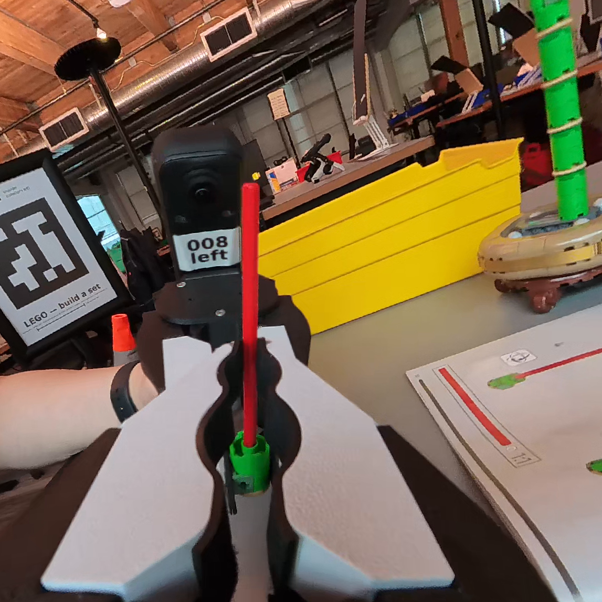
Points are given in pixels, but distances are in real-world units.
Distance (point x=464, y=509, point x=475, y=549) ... 8 millimeters
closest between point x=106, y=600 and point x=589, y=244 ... point x=106, y=600
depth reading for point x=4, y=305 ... 718 millimeters
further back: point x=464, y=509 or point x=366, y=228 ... point x=366, y=228
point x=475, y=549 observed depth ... 66 millimeters
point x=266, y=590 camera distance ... 167 millimeters
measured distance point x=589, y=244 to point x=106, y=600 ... 322 millimeters
